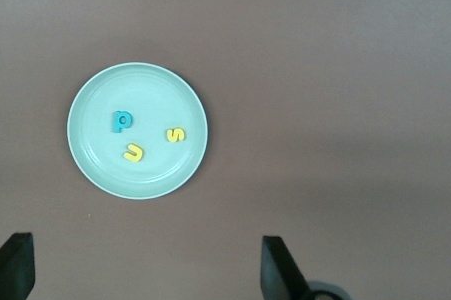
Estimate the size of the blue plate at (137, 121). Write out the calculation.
True span ≈ 19.8 cm
Edge pixels: (67, 131), (207, 131)
Span in the image = 207 − 67 = 140 px
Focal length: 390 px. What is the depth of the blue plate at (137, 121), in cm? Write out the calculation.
Distance = focal length × true span / span in the image = 390 × 19.8 / 140 = 55.2 cm
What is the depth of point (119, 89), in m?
0.56
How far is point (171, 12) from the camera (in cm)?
54.4
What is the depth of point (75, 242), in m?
0.60
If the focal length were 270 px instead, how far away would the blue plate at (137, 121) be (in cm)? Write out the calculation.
Distance = focal length × true span / span in the image = 270 × 19.8 / 140 = 38.2 cm
